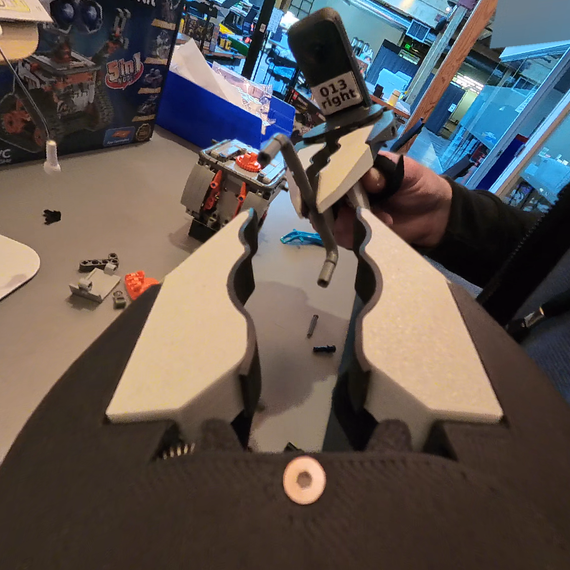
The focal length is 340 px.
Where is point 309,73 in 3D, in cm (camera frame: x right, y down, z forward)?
(2.1, -18.3, 26.8)

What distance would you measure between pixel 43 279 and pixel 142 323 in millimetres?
271

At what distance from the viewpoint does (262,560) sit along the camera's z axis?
0.153 ft

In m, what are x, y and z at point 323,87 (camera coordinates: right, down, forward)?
(0.034, -0.176, 0.277)

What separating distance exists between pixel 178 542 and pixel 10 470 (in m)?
0.03

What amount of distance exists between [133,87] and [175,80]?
0.394 ft

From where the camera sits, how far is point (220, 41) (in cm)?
332.1

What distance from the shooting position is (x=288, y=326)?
1.203ft

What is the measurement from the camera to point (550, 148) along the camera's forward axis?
332.3 centimetres

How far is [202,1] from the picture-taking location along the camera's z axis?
7.925ft

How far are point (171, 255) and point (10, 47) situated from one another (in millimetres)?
208

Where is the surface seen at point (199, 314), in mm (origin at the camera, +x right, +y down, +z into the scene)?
(-21, 6, 85)

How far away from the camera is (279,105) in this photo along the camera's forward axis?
0.70m

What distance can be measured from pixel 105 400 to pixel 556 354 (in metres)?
0.27

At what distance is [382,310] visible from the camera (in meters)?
0.08

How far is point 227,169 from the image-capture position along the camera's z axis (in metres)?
0.35

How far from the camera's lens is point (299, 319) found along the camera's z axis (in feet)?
1.25

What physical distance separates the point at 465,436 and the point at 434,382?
1.1 cm
